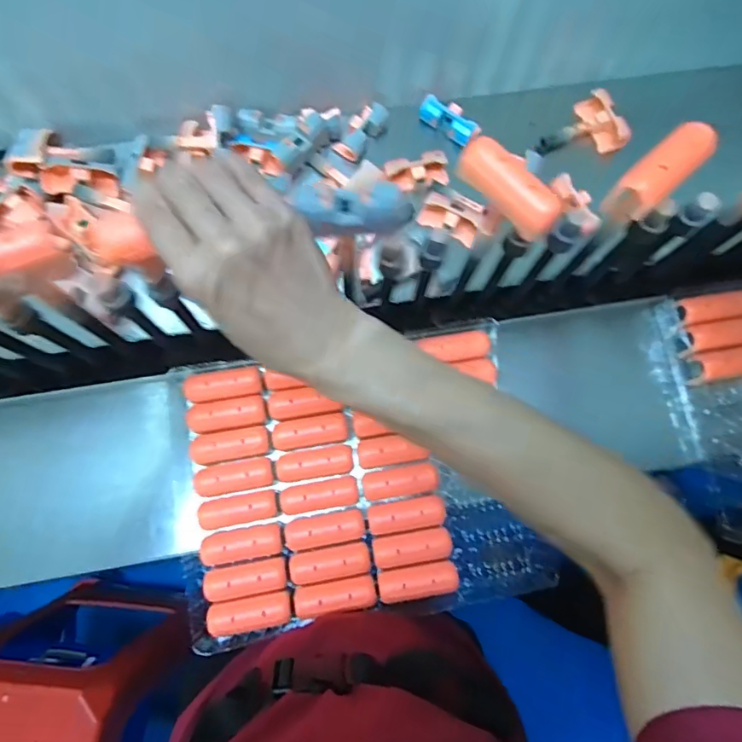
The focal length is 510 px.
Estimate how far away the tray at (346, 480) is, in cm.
51.7
